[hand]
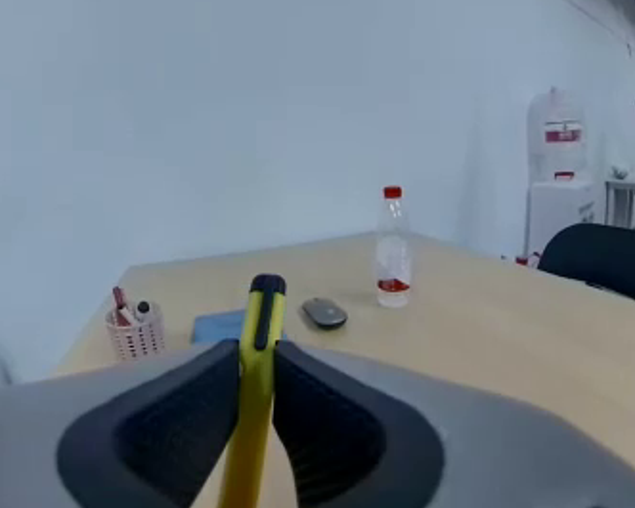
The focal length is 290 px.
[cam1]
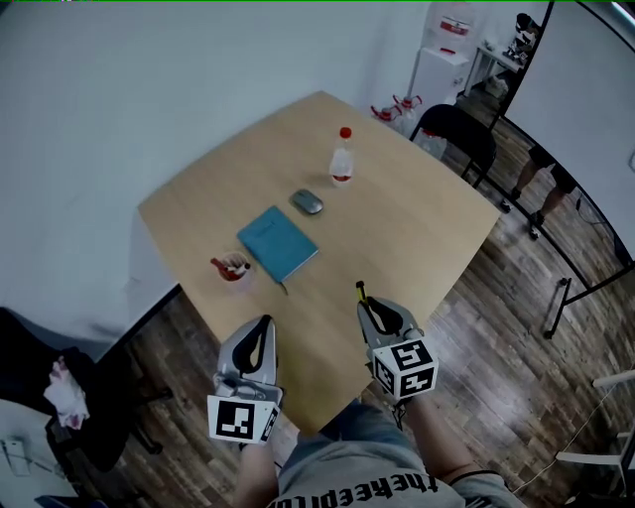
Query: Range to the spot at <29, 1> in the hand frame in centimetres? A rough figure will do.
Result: 43 cm
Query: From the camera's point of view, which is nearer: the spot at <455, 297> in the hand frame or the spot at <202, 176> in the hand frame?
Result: The spot at <455, 297> in the hand frame
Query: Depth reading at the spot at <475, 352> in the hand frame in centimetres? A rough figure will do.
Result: 42 cm
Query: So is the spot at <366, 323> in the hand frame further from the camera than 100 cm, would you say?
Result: No
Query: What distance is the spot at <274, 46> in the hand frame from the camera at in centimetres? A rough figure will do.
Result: 80 cm
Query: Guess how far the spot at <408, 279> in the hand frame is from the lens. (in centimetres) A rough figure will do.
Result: 55 cm
